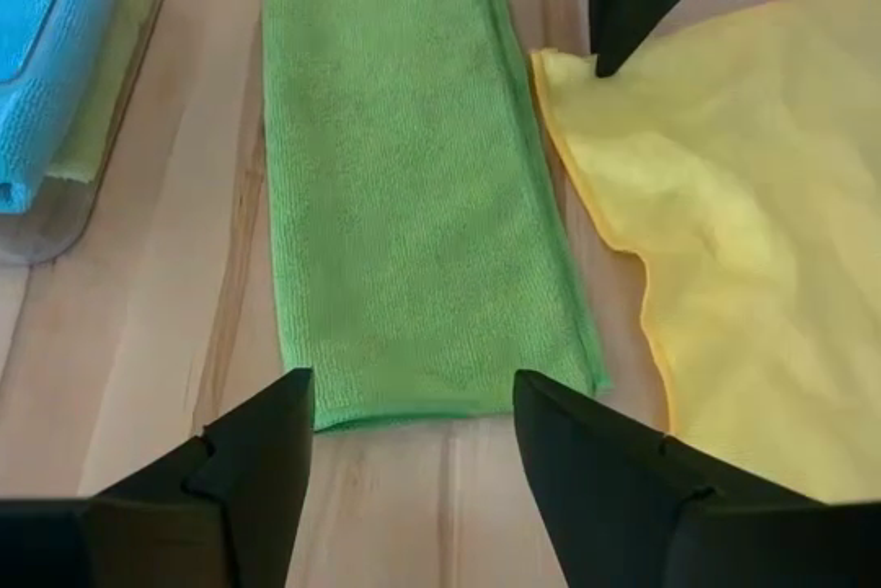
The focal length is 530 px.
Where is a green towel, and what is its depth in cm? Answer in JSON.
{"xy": [429, 296], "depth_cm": 26.6}
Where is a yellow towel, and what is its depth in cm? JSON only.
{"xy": [718, 144], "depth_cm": 29.2}
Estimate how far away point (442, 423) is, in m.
0.245
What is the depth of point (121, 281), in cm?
26.7
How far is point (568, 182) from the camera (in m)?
0.290
